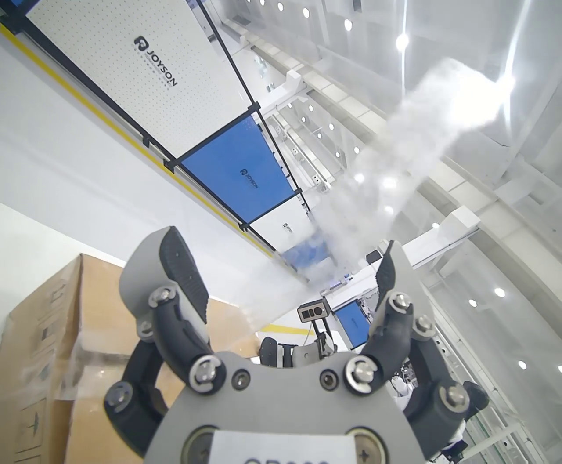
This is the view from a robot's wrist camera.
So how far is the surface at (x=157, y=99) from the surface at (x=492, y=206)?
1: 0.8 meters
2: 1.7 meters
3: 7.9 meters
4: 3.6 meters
3

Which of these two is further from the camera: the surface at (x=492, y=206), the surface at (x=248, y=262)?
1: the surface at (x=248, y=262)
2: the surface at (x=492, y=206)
2

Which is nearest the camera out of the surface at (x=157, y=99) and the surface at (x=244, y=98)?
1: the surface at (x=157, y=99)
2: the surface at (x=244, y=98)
1

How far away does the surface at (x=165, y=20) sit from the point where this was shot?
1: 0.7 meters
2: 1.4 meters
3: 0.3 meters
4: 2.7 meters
2

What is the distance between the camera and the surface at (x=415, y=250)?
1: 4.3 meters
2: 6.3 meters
2

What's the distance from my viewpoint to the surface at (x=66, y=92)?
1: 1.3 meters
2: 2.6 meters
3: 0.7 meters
1

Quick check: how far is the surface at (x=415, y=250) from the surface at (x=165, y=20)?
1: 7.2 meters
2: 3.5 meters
1

